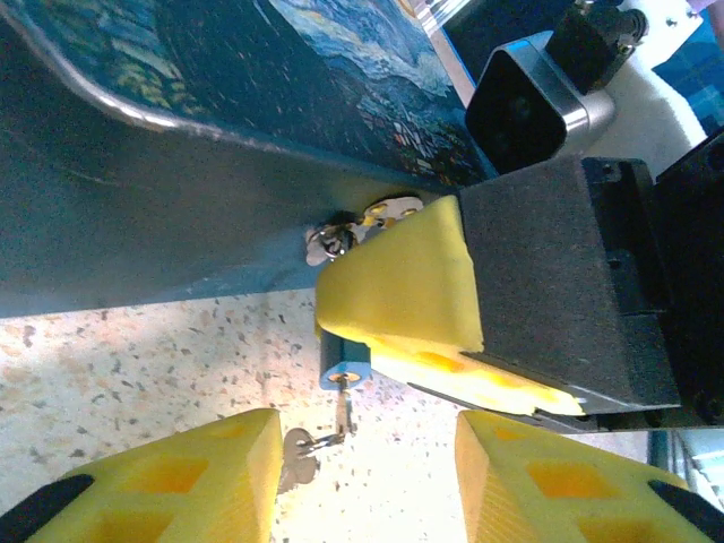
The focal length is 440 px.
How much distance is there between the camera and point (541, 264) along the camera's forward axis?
0.087 metres

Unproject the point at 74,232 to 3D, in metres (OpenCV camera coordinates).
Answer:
(-0.052, -0.007, 0.078)

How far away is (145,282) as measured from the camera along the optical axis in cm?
11.0

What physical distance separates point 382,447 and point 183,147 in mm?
140

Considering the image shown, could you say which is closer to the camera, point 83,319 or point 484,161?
point 83,319

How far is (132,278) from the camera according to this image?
0.345 feet

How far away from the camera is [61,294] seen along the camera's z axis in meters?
0.099

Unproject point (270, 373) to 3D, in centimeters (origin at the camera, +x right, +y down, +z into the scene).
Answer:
(-3.0, 3.4, 14.6)

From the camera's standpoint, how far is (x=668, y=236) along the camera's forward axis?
10.2 cm

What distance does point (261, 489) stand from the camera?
3.12 inches

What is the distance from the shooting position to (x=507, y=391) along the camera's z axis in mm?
97

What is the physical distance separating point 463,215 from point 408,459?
0.399 feet

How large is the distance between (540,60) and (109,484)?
158 millimetres

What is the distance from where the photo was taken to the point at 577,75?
138 millimetres

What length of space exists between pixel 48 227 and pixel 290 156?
4.3cm

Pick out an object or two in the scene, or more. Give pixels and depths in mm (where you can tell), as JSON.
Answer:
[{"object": "padlock", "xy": [344, 361], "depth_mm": 111}, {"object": "key", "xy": [339, 419]}, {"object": "painted box", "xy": [170, 215], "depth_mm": 83}, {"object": "tabletop", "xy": [136, 362], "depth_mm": 115}, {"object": "silvery ring", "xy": [329, 440]}]

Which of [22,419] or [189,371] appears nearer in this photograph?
[22,419]

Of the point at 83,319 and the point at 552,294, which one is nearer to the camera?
the point at 552,294
